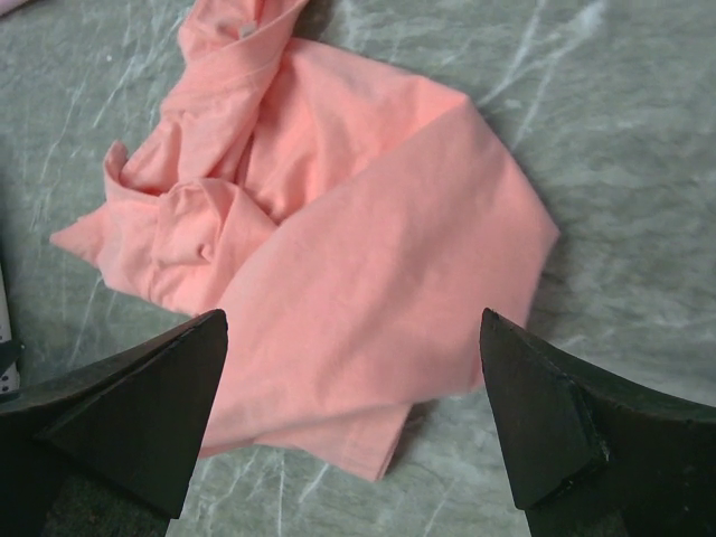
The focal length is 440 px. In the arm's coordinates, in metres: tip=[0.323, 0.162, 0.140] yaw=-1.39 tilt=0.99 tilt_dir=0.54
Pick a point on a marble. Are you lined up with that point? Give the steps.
Marble: at (595, 88)
Going straight down, the gripper lands at: (425, 308)
Error right in the picture: about 0.073 m
Error up in the picture: about 0.113 m
Picture right, in the arm's axes = (cos(yaw), sin(yaw)) = (cos(-1.39), sin(-1.39)) = (0.180, -0.984)
Picture up, in the arm's axes = (-sin(yaw), cos(yaw)) = (0.984, 0.180)
Move = error right * picture right + error up * picture up = 0.073 * (0.180, -0.984) + 0.113 * (0.984, 0.180) = (0.124, -0.051) m
Target = tip + move = (0.323, 0.162) + (0.124, -0.051) = (0.447, 0.111) m
Length of the move = sqrt(0.124^2 + (-0.051)^2) = 0.134 m
Lined up (within 0.02 m)? 0.134 >= 0.02, so no
